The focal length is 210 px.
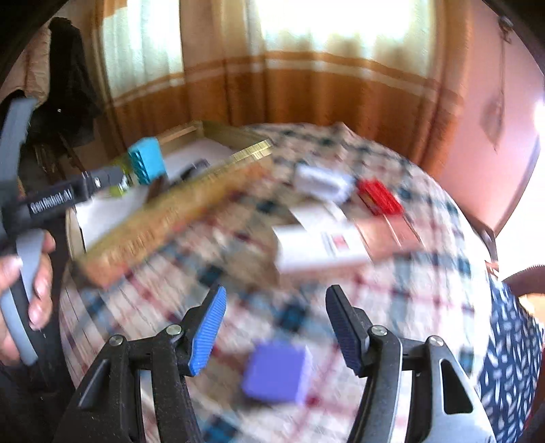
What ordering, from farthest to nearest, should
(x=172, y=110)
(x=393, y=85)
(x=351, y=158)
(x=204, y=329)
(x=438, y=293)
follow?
(x=172, y=110) → (x=393, y=85) → (x=351, y=158) → (x=438, y=293) → (x=204, y=329)

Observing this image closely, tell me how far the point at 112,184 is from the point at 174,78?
87.0 cm

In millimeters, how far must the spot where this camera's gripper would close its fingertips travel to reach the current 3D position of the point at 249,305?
45

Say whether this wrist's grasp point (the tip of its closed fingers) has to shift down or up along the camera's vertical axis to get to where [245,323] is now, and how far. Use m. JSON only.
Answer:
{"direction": "down", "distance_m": 0.032}

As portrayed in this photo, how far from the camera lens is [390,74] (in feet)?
1.353

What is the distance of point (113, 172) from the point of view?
0.138 metres

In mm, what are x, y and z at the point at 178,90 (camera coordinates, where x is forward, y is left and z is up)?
(689, 427, 638)

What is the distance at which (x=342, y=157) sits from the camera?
32.2 centimetres

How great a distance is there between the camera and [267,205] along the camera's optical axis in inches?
9.70

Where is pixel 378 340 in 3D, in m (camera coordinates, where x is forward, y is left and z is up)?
(0.067, -0.040, -0.041)

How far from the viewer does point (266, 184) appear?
0.906ft

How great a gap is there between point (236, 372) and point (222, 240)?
131mm

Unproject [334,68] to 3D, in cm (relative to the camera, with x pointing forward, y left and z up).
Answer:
(45.5, -17.6, 49.2)

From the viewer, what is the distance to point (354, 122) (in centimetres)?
54.3

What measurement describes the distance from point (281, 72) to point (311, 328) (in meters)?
0.702

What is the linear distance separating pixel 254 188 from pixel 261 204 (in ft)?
0.119

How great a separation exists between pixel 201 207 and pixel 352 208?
17.6 cm

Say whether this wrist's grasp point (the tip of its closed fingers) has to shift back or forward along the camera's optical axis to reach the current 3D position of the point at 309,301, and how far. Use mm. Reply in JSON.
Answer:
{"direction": "forward", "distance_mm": 33}

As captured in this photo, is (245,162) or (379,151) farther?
(379,151)

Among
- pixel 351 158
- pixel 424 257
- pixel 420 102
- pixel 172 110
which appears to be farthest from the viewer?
pixel 172 110

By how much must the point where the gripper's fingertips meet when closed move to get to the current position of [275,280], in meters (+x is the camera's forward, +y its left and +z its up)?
(0.048, 0.000, -0.003)

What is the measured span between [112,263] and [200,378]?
0.436 feet

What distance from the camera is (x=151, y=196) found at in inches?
9.01

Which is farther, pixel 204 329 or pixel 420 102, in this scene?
pixel 420 102

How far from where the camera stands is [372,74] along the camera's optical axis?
0.412 m

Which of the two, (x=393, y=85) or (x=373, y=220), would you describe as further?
(x=393, y=85)

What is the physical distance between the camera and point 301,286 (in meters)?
0.173
